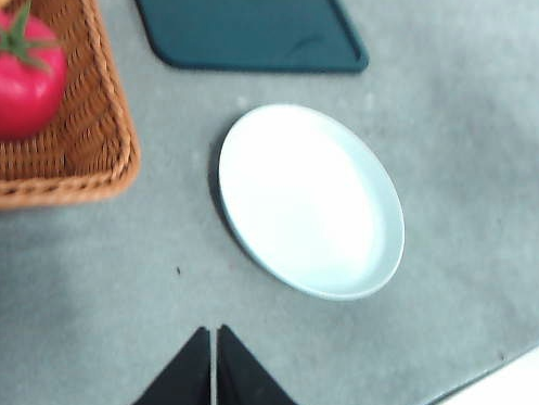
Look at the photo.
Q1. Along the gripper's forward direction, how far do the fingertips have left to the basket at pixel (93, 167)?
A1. Roughly 8.2 in.

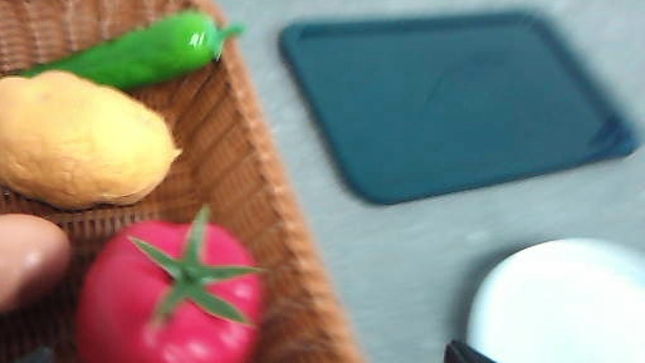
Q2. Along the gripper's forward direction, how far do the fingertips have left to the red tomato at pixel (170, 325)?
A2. Roughly 3.4 in.

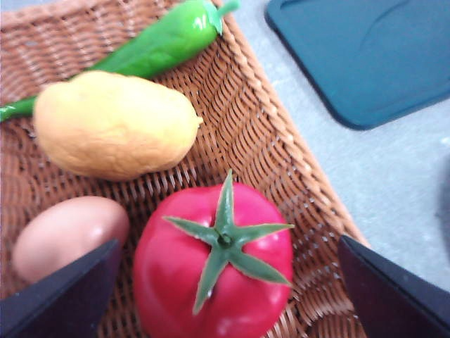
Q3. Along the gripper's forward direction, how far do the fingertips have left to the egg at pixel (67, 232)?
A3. Roughly 1.6 in.

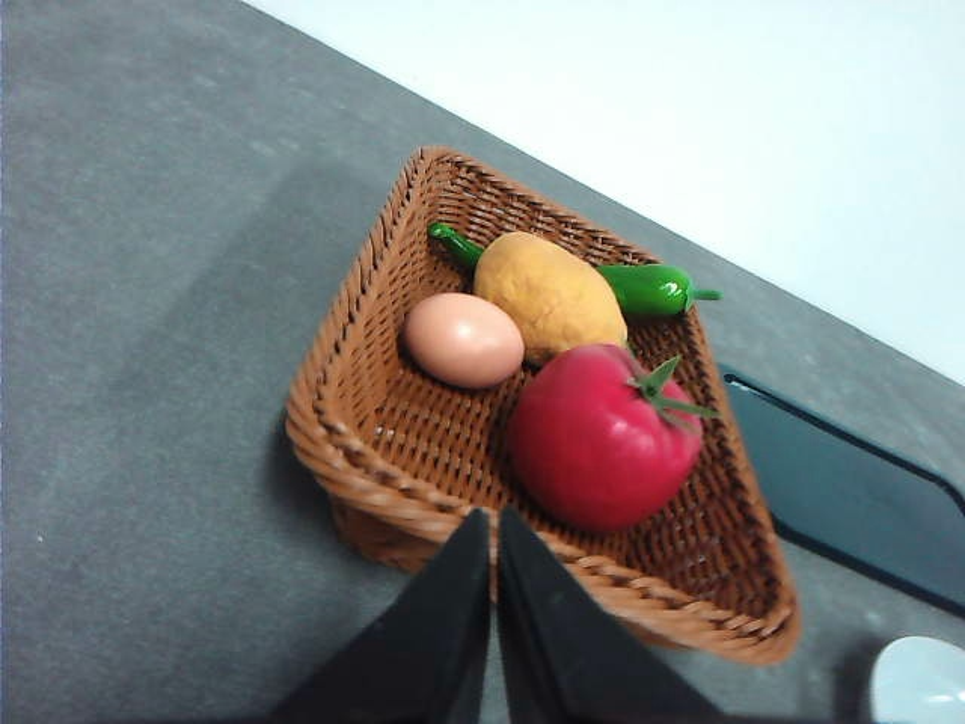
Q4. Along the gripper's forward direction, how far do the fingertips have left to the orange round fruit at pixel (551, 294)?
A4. Roughly 9.2 in.

